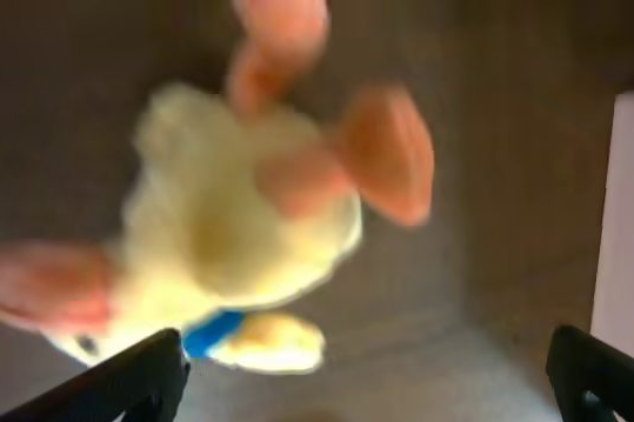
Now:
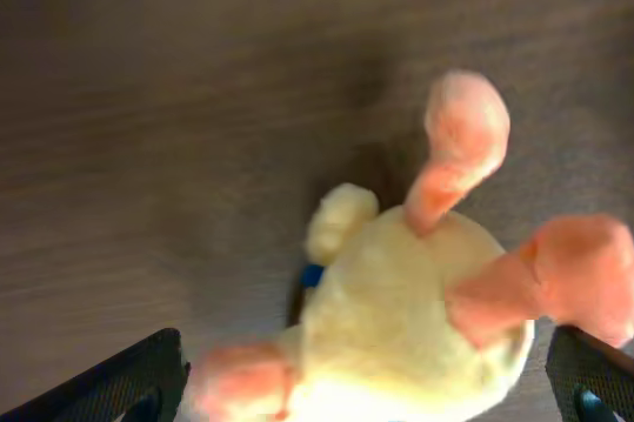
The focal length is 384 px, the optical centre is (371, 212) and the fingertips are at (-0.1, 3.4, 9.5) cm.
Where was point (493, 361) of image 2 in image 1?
[310, 233]
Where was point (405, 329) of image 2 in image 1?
[211, 196]
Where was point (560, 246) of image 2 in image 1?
[353, 122]
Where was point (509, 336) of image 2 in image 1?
[329, 212]
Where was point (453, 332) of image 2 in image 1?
[262, 201]
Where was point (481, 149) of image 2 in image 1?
[287, 22]
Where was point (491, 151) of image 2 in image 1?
[300, 28]
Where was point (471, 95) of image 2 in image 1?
out of view
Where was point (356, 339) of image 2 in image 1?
[170, 216]
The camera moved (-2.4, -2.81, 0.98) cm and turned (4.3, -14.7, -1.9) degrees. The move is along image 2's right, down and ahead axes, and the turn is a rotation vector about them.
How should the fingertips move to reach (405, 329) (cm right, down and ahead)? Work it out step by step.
In image 1: (211, 196)
Lens distortion: small
Corrected for the turn = (211, 196) rotated by (-4.3, 14.7, 1.9) degrees = (318, 222)
Shift in y = 222 - 329 = -107 px
Pixels from centre = 222 - 212 = 10 px
Depth = (focal length × move down - pixels from centre × move ahead) / shift = (384 × (-2.81) - 10 × 0.98) / (-107) = (-1079.04 - 9.8) / (-107) = -1088.84 / (-107) = 10.2 cm
Right of the camera = (x - centre x) × depth / focal length = (405 - 371) × 10.2 / 384 = 0.9 cm
Down from the camera = (y - centre y) × depth / focal length = (329 - 212) × 10.2 / 384 = 3.1 cm
Offset = (right, down, depth) - fingertips = (0.9, 3.1, 10.2) - (-0.1, 3.4, 9.5) = (1.0, -0.3, 0.7) cm
Between the fingers? maybe
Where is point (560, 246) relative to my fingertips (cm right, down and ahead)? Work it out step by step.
In image 1: (353, 122)
Lens distortion: small
Corrected for the turn = (353, 122) rotated by (-4.3, 14.7, 1.9) degrees = (455, 152)
Shift in x = 455 - 560 = -105 px
Pixels from centre = 455 - 371 = 84 px
Depth = (focal length × move right - pixels from centre × move ahead) / shift = (384 × (-2.4) - 84 × 0.98) / (-105) = (-921.6 - 82.32) / (-105) = -1003.92 / (-105) = 9.6 cm
Right of the camera = (x - centre x) × depth / focal length = (560 - 371) × 9.6 / 384 = 4.7 cm
Down from the camera = (y - centre y) × depth / focal length = (246 - 212) × 9.6 / 384 = 0.8 cm
Offset = (right, down, depth) - fingertips = (4.7, 0.8, 9.6) - (-0.1, 3.4, 9.5) = (4.8, -2.6, 0.1) cm
Between the fingers? no
